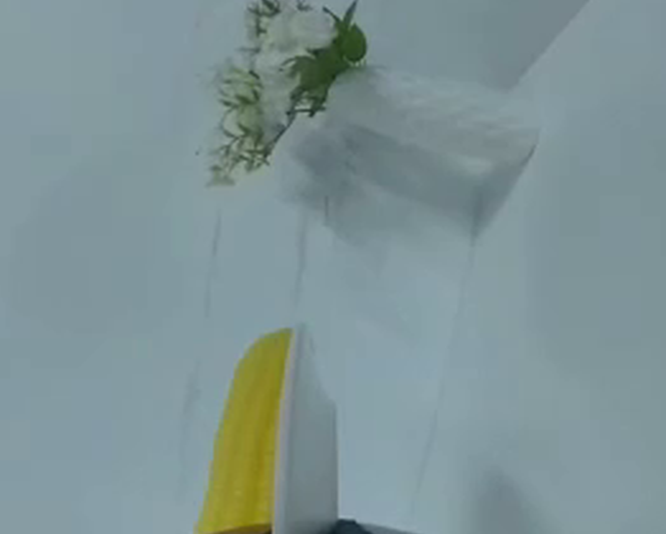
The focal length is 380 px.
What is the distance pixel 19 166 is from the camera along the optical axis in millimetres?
492

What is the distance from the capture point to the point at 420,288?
1.582ft

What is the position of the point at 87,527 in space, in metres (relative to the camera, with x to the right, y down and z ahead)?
(-0.372, 0.379, 0.429)

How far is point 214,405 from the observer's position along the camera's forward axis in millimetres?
456

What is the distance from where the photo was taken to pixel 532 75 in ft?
1.325

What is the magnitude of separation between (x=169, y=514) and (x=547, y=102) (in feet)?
2.249

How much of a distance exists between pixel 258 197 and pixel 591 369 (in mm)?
408

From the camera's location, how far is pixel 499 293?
1.294 ft

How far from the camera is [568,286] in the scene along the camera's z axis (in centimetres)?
27.8

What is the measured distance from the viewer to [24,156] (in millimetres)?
494

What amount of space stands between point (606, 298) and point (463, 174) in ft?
1.004

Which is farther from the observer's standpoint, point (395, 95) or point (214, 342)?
point (214, 342)

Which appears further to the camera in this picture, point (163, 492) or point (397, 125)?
point (163, 492)

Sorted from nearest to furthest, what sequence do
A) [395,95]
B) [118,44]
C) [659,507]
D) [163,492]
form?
[659,507] → [395,95] → [163,492] → [118,44]

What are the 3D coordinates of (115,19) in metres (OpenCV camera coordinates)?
(-0.333, -0.405, 0.523)

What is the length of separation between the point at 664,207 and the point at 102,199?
59.3 cm

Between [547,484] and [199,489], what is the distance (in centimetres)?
42.7

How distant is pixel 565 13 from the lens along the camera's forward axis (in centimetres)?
46.7

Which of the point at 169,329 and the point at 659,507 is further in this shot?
the point at 169,329

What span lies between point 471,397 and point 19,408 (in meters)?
0.632

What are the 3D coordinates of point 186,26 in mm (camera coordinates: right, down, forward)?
(-210, -364, 521)

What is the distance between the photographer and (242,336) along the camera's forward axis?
0.468 meters

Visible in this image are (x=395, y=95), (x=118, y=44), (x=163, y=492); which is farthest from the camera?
(x=118, y=44)
